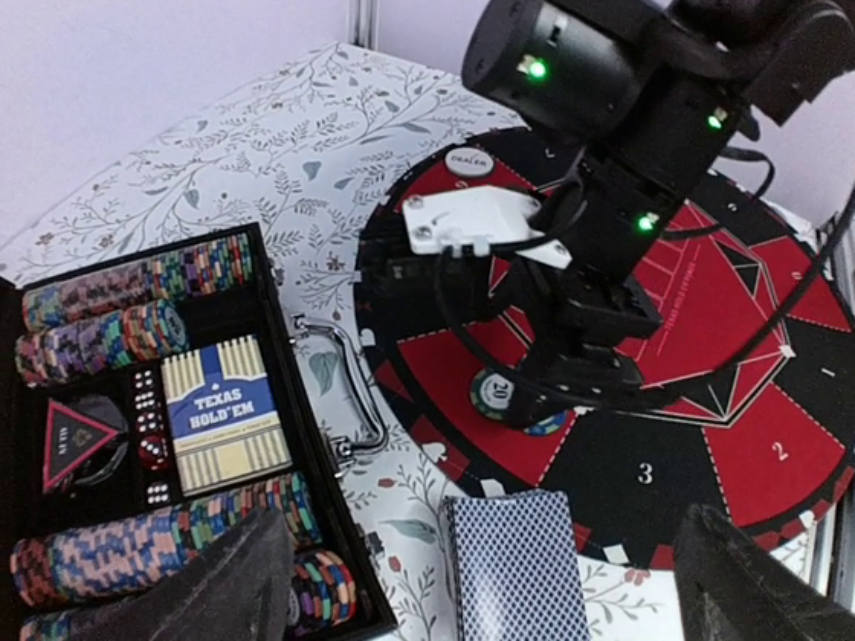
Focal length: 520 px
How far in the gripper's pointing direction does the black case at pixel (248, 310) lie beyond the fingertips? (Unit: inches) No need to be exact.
~9 in
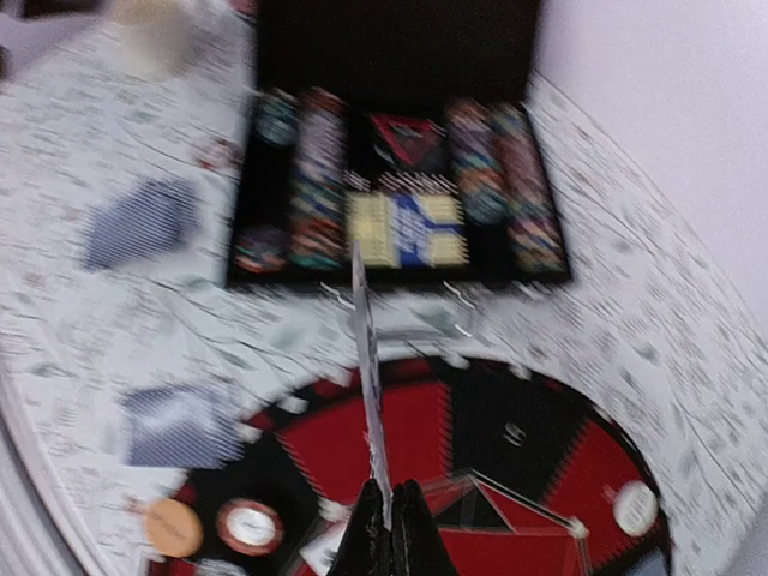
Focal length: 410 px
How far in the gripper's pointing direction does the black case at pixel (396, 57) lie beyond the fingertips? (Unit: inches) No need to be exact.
~15 in
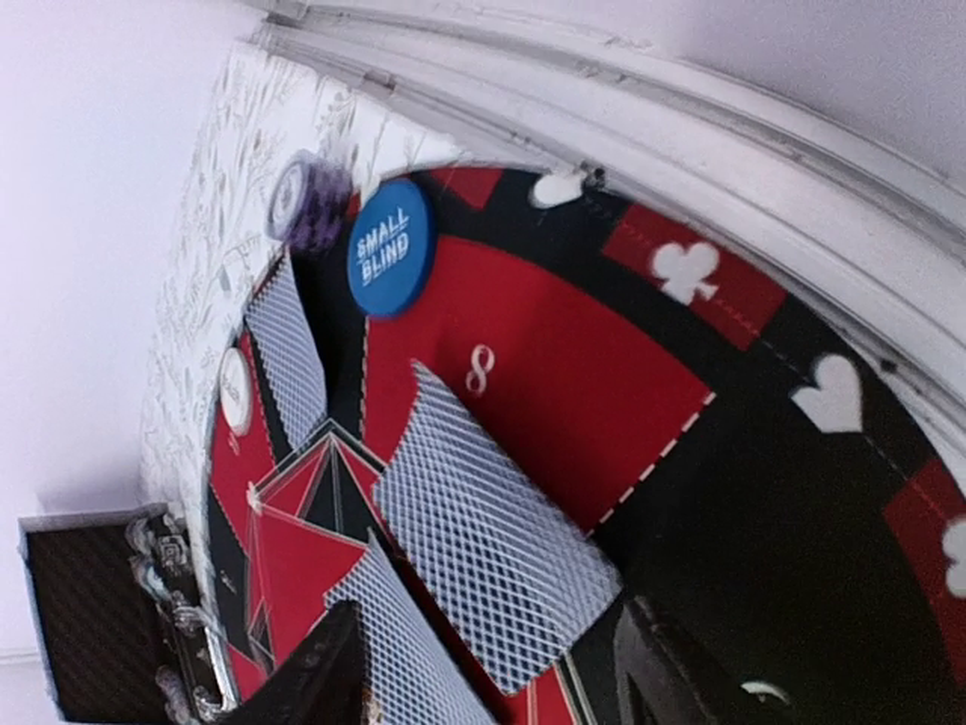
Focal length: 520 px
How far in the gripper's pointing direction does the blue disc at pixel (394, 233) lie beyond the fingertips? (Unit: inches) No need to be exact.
~4 in
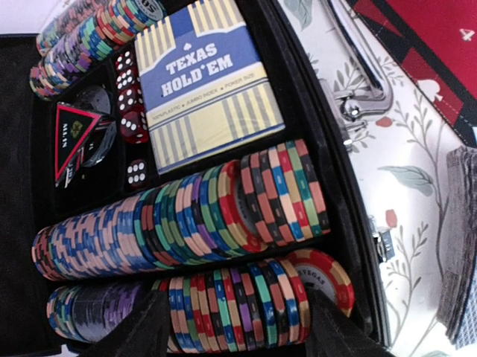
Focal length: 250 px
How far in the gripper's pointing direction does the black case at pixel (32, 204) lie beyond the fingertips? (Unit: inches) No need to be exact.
~2 in
